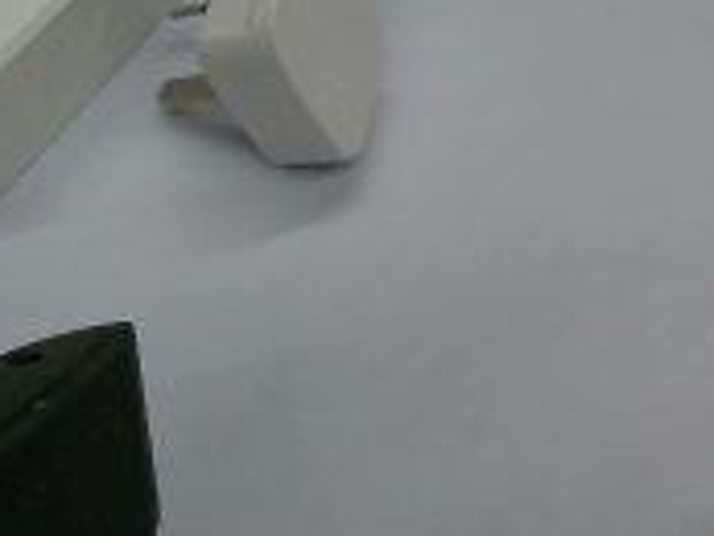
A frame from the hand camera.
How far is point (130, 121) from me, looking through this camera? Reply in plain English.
Approximately 18.6 cm.
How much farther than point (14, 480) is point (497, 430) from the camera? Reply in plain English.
I'd say 8.0 cm.
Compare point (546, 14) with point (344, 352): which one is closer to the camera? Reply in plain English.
Closer: point (344, 352)
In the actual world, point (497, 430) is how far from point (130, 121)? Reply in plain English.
roughly 9.3 cm
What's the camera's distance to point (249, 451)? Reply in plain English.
I'd say 14.8 cm.
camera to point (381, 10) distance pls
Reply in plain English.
It's 21.5 cm away.
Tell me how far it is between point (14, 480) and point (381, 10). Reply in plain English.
Straight line: 16.4 cm.
